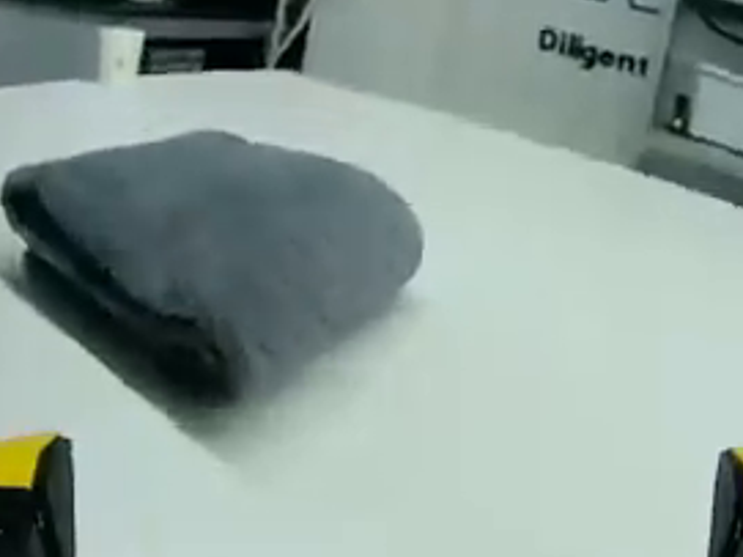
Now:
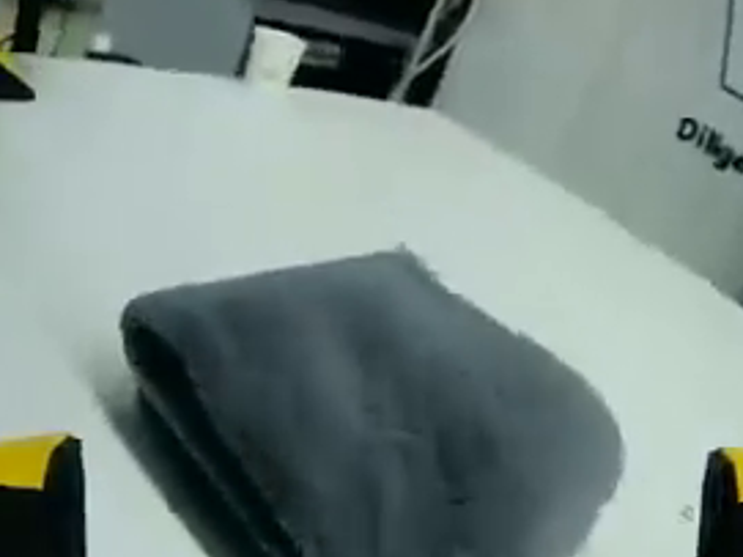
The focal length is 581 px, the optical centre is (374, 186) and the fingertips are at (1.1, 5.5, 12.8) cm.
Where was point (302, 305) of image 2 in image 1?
[135, 162]
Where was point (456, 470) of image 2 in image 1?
[271, 242]
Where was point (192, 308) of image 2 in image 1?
[49, 170]
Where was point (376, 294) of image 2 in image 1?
[196, 151]
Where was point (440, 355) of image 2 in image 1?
[250, 175]
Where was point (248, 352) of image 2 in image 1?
[92, 187]
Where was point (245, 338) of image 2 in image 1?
[89, 180]
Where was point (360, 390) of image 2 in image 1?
[186, 203]
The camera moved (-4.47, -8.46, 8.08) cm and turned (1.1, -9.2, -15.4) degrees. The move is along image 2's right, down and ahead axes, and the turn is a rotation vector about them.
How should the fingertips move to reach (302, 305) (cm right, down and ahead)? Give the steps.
Same point in image 1: (135, 162)
Lens distortion: small
With the camera's turn undone = (135, 162) rotated by (-1.1, 9.2, 15.4) degrees = (250, 127)
Shift in y = 127 - 305 = -178 px
Pixels from centre = 127 - 186 = -59 px
Depth = (focal length * move down - pixels from centre * move ahead) / shift = (581 * (-8.46) - (-59) * 8.08) / (-178) = (-4915.26 - (-476.72)) / (-178) = -4438.54 / (-178) = 24.9 cm
Right of the camera = (x - centre x) * depth / focal length = (302 - 374) * 24.9 / 581 = -3.1 cm
Down from the camera = (y - centre y) * depth / focal length = (305 - 186) * 24.9 / 581 = 5.1 cm
From the fingertips = (right, down, depth) - fingertips = (-3.1, 5.1, 24.9) - (1.1, 5.5, 12.8) = (-4.2, -0.4, 12.1) cm
Between the fingers? no
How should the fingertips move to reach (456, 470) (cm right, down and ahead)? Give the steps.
Same point in image 1: (271, 242)
Lens distortion: too large to triangulate
Estimated depth ≈ 18.7 cm
Right of the camera ≈ 2.9 cm
Down from the camera ≈ 10.1 cm
From the fingertips = (right, down, depth) - fingertips = (2.9, 10.1, 18.7) - (1.1, 5.5, 12.8) = (1.8, 4.6, 5.9) cm
Between the fingers? no
